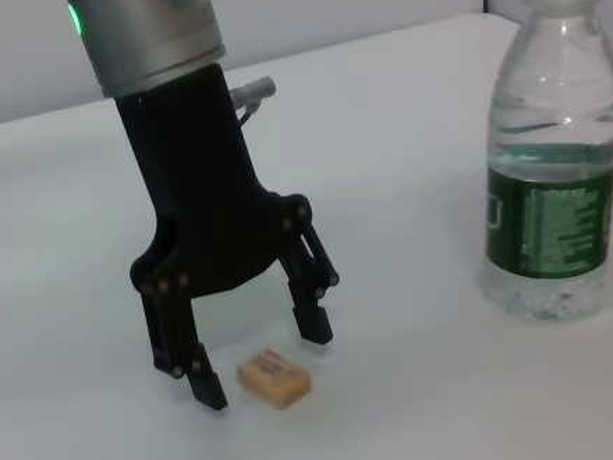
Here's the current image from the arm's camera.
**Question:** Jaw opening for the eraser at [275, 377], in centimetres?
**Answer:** 2.4 centimetres

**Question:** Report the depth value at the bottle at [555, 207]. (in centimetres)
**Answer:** 41.3 centimetres

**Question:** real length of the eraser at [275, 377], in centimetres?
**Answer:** 3.5 centimetres

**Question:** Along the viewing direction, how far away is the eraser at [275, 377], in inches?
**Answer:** 16.6 inches

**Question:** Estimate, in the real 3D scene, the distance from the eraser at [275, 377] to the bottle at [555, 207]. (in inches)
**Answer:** 6.3 inches

